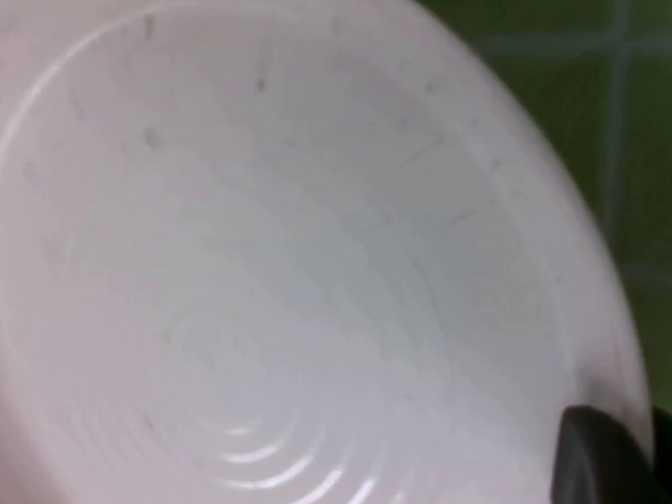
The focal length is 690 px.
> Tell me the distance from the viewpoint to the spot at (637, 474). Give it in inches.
approximately 3.6 in
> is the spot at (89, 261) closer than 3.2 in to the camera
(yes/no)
no
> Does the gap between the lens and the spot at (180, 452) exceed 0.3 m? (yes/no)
no
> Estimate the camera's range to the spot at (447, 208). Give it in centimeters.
approximately 12.7 cm
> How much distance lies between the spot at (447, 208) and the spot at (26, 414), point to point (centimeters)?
approximately 13.5 cm
